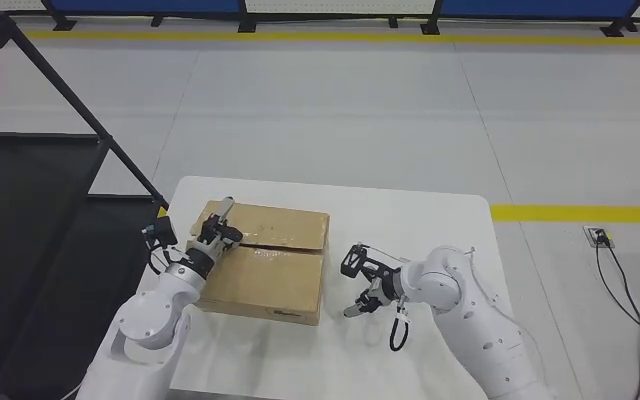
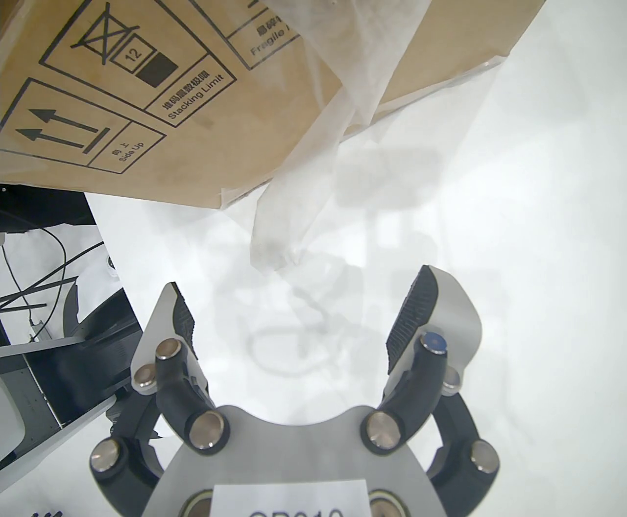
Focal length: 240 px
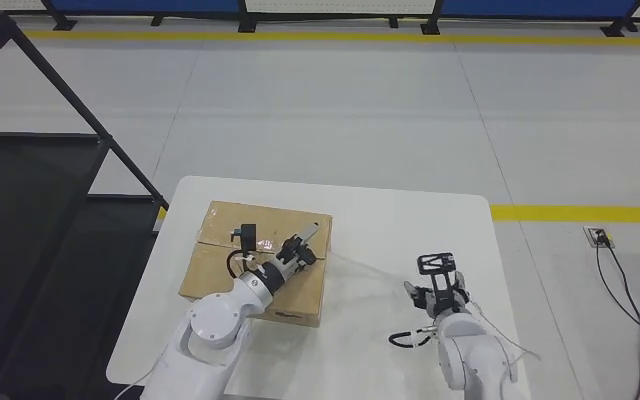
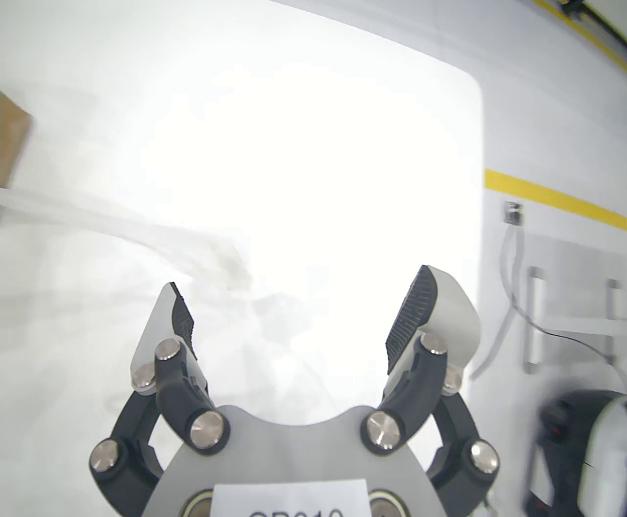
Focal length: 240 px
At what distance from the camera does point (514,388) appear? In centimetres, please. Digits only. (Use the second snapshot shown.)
17.0

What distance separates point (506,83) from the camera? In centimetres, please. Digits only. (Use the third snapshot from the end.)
14.7

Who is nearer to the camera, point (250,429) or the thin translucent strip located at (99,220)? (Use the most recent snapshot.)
point (250,429)

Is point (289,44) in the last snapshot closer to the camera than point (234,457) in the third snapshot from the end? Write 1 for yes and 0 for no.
0

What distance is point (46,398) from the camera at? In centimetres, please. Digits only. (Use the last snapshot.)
19.8

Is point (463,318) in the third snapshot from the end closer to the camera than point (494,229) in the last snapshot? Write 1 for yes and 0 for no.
1

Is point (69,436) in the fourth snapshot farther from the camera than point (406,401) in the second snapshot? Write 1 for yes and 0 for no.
1

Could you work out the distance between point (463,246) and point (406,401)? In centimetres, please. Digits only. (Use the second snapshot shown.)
15.0

